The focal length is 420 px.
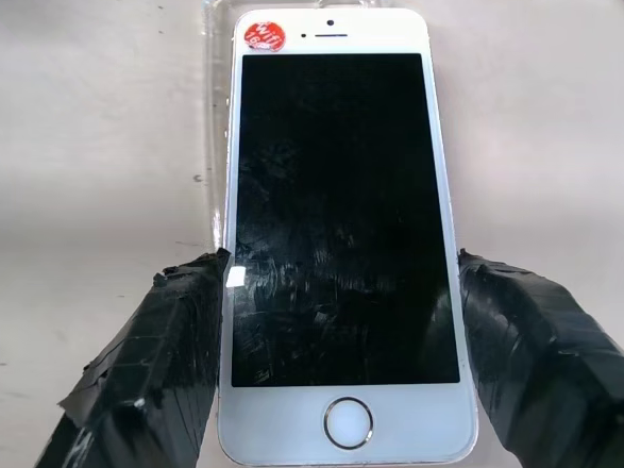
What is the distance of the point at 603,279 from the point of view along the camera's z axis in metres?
0.122

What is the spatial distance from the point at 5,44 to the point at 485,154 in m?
0.154

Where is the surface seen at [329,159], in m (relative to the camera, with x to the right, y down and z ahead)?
(0.004, -0.020, 0.112)

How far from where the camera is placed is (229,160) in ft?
0.365

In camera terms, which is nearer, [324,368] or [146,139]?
[324,368]

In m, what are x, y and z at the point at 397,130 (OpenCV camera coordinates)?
(0.023, -0.028, 0.116)

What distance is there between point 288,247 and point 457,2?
11.0cm

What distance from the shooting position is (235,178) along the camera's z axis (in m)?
0.109

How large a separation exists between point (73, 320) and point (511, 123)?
0.142m

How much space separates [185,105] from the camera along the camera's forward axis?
5.08 inches

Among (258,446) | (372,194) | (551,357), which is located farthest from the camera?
(372,194)

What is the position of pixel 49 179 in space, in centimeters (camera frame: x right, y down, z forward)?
(-7.6, -1.6, 11.8)

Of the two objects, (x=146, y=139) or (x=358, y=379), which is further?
(x=146, y=139)

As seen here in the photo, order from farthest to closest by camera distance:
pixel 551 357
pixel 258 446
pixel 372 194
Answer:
pixel 372 194, pixel 258 446, pixel 551 357

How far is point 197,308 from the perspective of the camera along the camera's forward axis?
3.07 inches

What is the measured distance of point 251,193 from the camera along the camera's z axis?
0.107m

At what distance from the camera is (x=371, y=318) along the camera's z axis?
0.321ft

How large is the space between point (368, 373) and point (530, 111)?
0.101 m

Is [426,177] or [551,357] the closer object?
[551,357]

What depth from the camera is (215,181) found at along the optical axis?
0.124 meters

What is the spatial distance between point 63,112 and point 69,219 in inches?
1.38

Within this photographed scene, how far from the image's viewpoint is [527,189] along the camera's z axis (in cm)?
12.9

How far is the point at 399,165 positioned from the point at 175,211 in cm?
6.4
